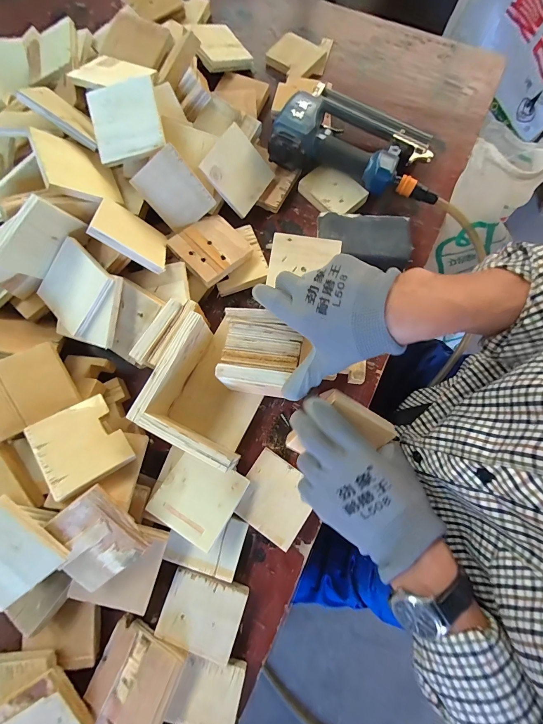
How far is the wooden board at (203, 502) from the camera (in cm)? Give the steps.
Opposite edges: (232, 470), (186, 540)
Physical size ≈ 10.1 cm
Size in the image = √((232 - 186)² + (540 - 470)²) = 84 px
Focal length ≈ 320 px
Distance from the camera = focal length × physical size / size in the image = 320 × 10.1 / 84 = 38.5 cm
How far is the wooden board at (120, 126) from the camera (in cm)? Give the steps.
Opposite edges: (117, 82), (135, 158)
Physical size ≈ 10.4 cm
Size in the image = √((135 - 117)² + (158 - 82)²) = 78 px
Distance from the camera = focal length × physical size / size in the image = 320 × 10.4 / 78 = 42.7 cm
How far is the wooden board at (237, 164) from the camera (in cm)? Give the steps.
Opposite edges: (215, 142), (260, 197)
Physical size ≈ 10.6 cm
Size in the image = √((260 - 215)² + (197 - 142)²) = 71 px
Distance from the camera = focal length × physical size / size in the image = 320 × 10.6 / 71 = 47.8 cm
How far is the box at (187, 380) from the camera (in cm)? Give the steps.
Opposite edges: (227, 323), (162, 440)
Physical size ≈ 16.9 cm
Size in the image = √((227 - 162)² + (440 - 323)²) = 134 px
Distance from the camera = focal length × physical size / size in the image = 320 × 16.9 / 134 = 40.4 cm
